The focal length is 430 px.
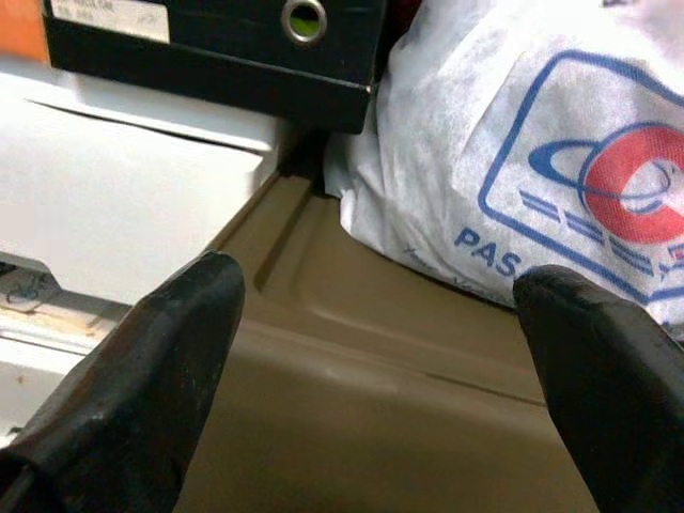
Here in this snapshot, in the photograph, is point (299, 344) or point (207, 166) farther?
point (207, 166)

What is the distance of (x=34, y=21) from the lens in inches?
10.11

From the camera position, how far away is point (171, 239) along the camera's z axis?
1.008 feet

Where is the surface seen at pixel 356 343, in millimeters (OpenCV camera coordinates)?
(6, 40, 188)

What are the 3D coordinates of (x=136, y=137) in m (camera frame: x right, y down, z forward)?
(-0.134, -0.074, 0.276)

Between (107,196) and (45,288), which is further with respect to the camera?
(45,288)

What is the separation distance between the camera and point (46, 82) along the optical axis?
28.3cm

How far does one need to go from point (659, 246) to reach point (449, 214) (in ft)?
0.348

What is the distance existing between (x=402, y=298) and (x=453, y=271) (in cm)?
4.1

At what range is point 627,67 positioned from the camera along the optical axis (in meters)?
0.212

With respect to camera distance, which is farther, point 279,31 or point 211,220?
point 211,220

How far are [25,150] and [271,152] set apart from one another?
0.533 feet

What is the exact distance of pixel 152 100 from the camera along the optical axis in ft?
0.922

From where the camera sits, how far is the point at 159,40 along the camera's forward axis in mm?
252

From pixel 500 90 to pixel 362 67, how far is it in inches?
3.11

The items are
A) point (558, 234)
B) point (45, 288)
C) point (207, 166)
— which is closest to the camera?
point (558, 234)

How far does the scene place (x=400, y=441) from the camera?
173 mm

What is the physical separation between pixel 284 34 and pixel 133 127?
0.397 feet

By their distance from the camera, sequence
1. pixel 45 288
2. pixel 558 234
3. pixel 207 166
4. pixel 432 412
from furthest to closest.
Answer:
pixel 45 288, pixel 207 166, pixel 558 234, pixel 432 412

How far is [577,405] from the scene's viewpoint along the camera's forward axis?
3.02 inches

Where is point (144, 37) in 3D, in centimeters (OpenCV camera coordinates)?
(-11.8, -12.7, 25.2)

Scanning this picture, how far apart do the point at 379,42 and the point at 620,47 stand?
0.408ft

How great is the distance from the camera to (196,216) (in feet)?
0.964
